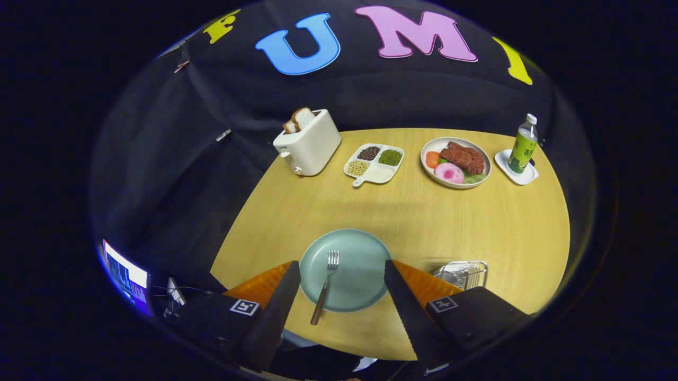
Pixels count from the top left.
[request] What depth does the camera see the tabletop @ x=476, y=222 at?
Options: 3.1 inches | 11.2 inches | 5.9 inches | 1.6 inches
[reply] 11.2 inches
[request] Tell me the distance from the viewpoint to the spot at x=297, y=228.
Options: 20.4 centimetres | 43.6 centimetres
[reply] 43.6 centimetres
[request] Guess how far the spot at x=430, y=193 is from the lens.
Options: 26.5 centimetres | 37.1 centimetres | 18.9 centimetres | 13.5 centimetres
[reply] 37.1 centimetres
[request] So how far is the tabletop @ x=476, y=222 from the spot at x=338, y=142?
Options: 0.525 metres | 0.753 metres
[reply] 0.525 metres
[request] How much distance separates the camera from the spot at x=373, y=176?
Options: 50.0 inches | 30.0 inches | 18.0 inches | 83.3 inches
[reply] 18.0 inches
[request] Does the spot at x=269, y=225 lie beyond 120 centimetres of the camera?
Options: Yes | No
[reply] No
